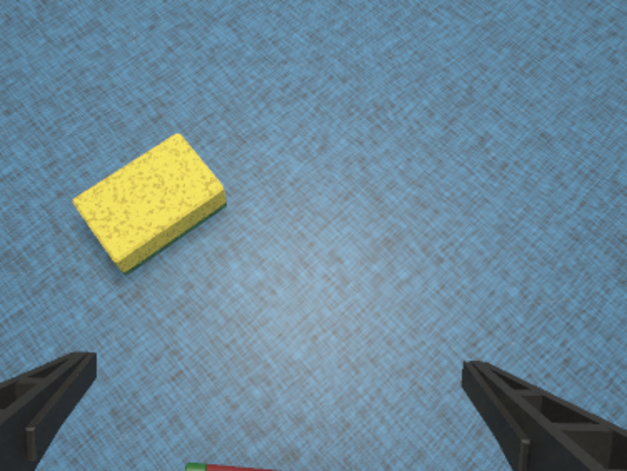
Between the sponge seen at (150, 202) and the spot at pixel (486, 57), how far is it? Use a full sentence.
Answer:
In the real scene, the spot at pixel (486, 57) and the sponge seen at (150, 202) are separated by 0.30 metres, point to point.
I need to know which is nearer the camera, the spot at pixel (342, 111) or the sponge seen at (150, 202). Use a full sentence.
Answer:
Between the sponge seen at (150, 202) and the spot at pixel (342, 111), the nearer to the camera turns out to be the sponge seen at (150, 202).
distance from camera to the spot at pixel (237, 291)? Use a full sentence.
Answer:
Along the camera's viewing axis, the spot at pixel (237, 291) is 0.41 metres out.
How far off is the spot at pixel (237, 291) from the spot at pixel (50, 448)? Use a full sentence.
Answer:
The straight-line distance between the spot at pixel (50, 448) and the spot at pixel (237, 291) is 0.15 metres.
